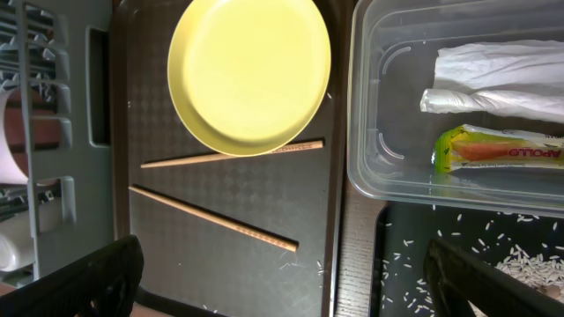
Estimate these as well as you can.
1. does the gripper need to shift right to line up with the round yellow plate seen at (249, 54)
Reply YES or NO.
NO
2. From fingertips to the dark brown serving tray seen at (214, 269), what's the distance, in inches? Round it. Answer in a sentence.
The separation between the fingertips and the dark brown serving tray seen at (214, 269) measures 11 in.
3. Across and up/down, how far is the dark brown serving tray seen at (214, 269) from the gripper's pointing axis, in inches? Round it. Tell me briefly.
Go 3 in left and 8 in down.
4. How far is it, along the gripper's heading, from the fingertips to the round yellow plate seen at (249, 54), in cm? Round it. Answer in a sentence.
The along-axis distance from the fingertips to the round yellow plate seen at (249, 54) works out to 25 cm.
